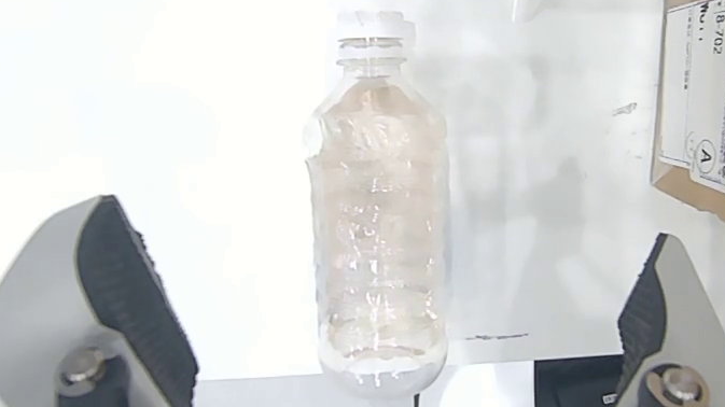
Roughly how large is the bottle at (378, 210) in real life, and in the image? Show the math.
Physical span ≈ 17.9 cm
Endpoints: (378, 12), (378, 395)
Span in the image = 395 - 12 = 383 px
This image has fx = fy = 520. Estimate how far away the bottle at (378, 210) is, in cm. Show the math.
Distance = focal length · physical span / span in the image = 520 · 17.9 / 383 = 24.3 cm
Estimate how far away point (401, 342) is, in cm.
25.4
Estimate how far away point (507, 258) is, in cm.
29.8
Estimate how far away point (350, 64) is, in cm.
22.8
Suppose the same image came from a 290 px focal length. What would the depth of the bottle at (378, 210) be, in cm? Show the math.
Distance = focal length · physical span / span in the image = 290 · 17.9 / 383 = 13.6 cm
